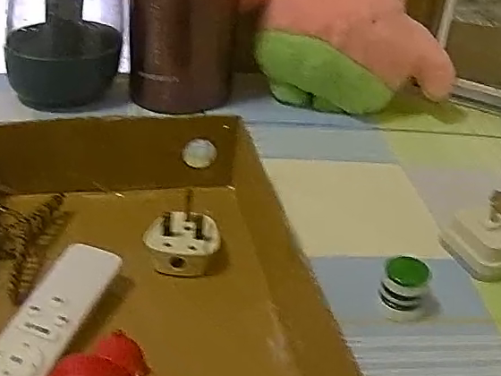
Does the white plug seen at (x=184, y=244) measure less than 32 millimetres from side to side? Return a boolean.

False

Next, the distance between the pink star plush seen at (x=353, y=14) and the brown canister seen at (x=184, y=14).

Roughly 160 millimetres

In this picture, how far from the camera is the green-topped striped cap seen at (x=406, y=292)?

Roughly 425 millimetres

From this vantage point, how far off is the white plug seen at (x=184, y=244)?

Roughly 437 millimetres

